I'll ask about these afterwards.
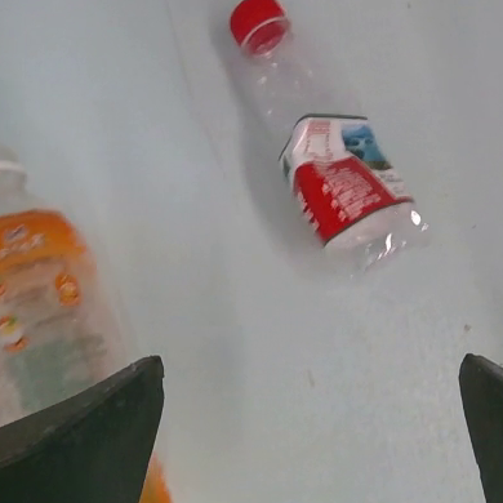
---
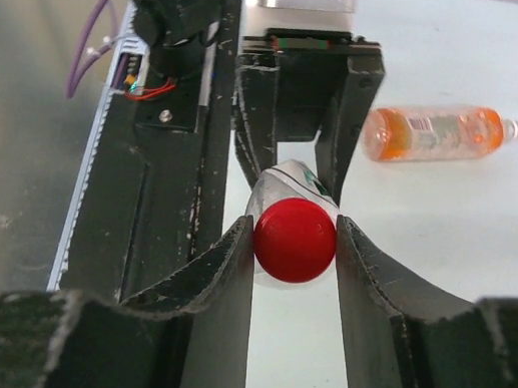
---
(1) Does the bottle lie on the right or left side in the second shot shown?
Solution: right
